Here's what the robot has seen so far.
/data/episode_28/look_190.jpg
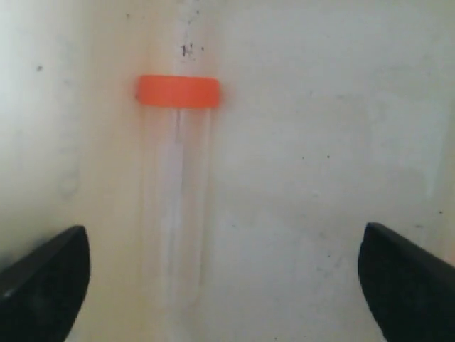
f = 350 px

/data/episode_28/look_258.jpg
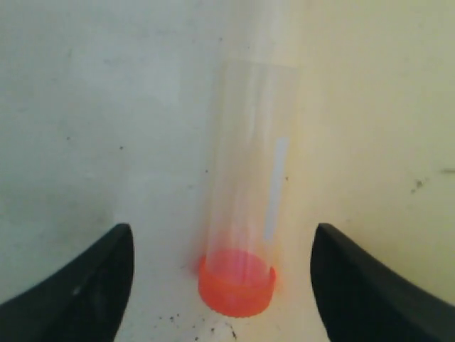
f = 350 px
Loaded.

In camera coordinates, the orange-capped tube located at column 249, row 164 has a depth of 0.16 m.
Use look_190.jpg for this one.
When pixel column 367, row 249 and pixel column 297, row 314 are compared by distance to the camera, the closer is pixel column 367, row 249.
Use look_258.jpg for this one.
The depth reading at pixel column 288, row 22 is 0.15 m.
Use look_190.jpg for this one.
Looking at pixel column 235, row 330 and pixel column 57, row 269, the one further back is pixel column 235, row 330.
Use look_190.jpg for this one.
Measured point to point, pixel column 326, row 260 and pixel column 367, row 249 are 0.05 m apart.
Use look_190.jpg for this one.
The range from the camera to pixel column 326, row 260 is 0.15 m.
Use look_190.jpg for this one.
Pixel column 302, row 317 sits 0.16 m from the camera.
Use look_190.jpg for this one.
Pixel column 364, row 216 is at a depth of 0.14 m.
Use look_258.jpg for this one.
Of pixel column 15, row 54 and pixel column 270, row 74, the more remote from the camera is pixel column 270, row 74.
